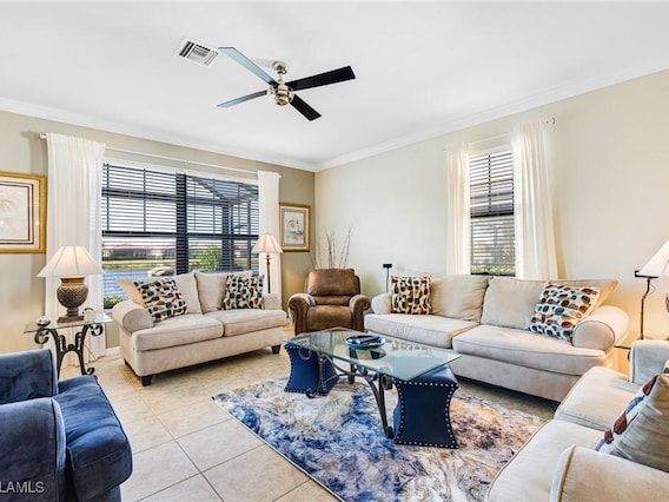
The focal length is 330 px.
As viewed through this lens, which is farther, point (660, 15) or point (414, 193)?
point (414, 193)

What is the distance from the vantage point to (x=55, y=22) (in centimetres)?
222

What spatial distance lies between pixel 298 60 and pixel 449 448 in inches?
114

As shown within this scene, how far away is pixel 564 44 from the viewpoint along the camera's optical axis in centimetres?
243

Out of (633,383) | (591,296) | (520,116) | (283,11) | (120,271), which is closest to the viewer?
(633,383)

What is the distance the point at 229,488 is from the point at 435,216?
3.44m

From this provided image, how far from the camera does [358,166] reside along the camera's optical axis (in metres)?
5.14

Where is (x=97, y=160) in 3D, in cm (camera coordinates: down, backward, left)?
(-100, -378, 264)

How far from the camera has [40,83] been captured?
299 centimetres

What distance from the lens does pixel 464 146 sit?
3798 millimetres

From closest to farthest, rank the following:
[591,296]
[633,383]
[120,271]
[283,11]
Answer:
[633,383] < [283,11] < [591,296] < [120,271]

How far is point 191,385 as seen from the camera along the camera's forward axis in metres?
3.01

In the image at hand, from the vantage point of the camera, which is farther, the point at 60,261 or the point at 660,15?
the point at 60,261

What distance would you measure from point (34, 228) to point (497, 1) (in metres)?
4.49

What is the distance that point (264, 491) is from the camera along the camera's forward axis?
1.66 m

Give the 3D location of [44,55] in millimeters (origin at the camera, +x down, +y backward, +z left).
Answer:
(-1478, -2580, 2199)

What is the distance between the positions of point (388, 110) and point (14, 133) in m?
3.78

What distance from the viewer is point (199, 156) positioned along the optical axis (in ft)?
15.2

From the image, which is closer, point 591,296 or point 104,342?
point 591,296

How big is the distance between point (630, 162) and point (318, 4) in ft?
9.21

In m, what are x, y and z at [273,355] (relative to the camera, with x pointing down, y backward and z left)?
(1.19, -3.85, 0.69)

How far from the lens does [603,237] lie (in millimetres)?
2933

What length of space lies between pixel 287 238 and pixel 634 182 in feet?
14.1
